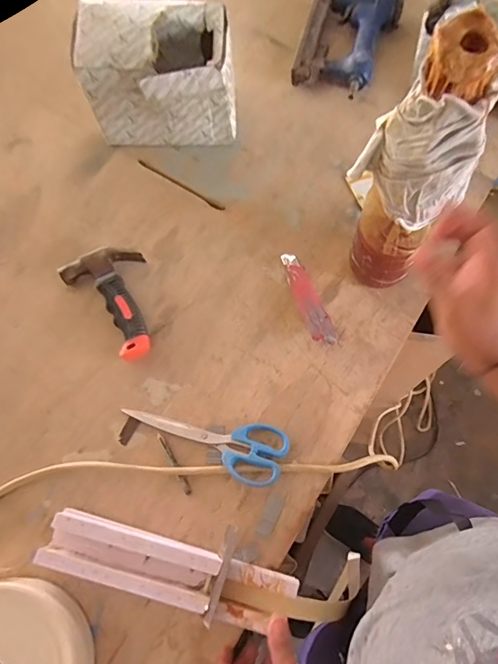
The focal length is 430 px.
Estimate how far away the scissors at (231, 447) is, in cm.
52.1
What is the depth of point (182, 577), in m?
0.453
